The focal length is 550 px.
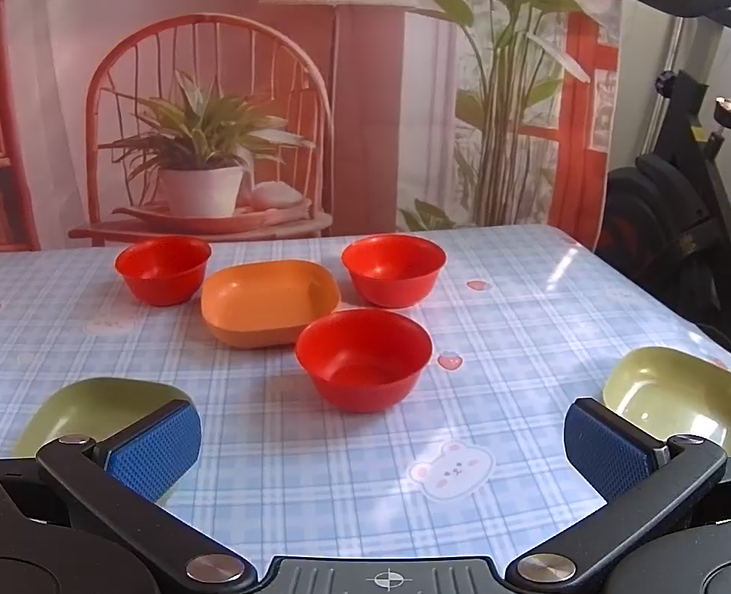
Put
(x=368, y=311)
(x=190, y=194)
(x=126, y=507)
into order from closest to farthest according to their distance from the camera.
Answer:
(x=126, y=507)
(x=368, y=311)
(x=190, y=194)

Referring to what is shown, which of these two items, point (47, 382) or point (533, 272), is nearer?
point (47, 382)

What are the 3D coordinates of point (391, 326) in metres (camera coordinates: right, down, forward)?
(0.024, 0.027, 0.516)

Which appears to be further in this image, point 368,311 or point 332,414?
point 368,311

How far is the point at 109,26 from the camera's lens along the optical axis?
736 mm

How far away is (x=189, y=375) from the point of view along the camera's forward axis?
1.697 ft

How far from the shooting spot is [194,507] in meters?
0.383

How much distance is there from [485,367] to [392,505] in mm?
191

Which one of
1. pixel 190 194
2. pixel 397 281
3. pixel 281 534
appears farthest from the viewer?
pixel 190 194

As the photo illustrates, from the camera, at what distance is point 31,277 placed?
0.681 m

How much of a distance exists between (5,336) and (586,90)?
0.954 metres

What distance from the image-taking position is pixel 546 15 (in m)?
0.810

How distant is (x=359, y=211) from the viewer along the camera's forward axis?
0.965 meters

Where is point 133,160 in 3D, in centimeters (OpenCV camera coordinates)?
(-38.3, -22.0, 85.4)

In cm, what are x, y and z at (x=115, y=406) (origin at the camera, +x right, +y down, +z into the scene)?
(-21.5, 9.6, 44.6)

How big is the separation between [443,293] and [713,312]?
540mm

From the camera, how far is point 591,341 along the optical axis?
56.6 centimetres

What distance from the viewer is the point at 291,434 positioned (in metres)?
0.453

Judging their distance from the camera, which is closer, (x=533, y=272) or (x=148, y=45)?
(x=533, y=272)

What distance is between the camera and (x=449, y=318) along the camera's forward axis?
0.608 m

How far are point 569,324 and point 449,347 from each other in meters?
0.147

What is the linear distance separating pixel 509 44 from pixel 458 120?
0.157 meters

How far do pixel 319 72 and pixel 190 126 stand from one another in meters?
0.221
